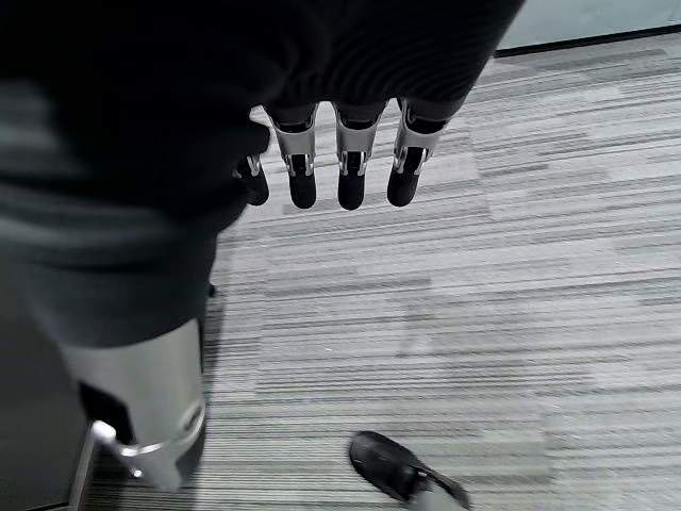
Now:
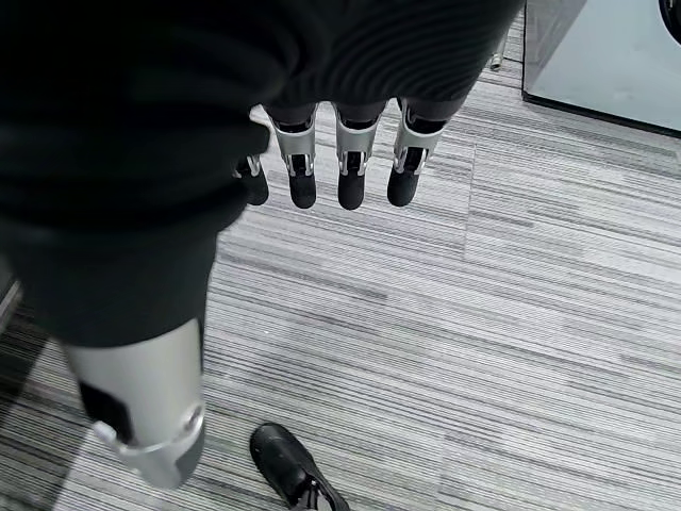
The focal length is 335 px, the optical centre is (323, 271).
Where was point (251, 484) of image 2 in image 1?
[362, 496]
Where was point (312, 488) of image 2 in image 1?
[421, 478]
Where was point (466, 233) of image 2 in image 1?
[486, 196]
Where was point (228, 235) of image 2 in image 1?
[266, 275]
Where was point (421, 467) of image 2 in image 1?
[522, 431]
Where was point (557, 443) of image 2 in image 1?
[650, 364]
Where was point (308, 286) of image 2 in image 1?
[352, 295]
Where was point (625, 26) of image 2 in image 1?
out of view
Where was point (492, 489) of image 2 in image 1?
[600, 430]
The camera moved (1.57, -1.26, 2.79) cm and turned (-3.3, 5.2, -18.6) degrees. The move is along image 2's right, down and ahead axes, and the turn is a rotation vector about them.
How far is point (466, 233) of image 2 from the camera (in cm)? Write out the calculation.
Match in image 1: (486, 196)
Lens distortion: small
Without the rotation = (486, 196) rotated by (3.3, -5.2, 18.6) degrees = (469, 229)
Parallax in y = 229 − 233 = -4 px, too small to triangulate
Depth by eye ≈ 66.0 cm
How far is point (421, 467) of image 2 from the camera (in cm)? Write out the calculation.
Match in image 1: (522, 431)
Lens distortion: small
Without the rotation = (522, 431) rotated by (3.3, -5.2, 18.6) degrees = (425, 449)
Parallax in y = 449 − 467 = -18 px
Pixels from centre = 449 − 271 = 178 px
Depth = (focal length × move down − pixels from centre × move ahead) ÷ parallax = (335 × (-1.26) − 178 × 2.79) ÷ (-18) = (-422.1 − 496.62) ÷ (-18) = -918.72 ÷ (-18) = 51.0 cm
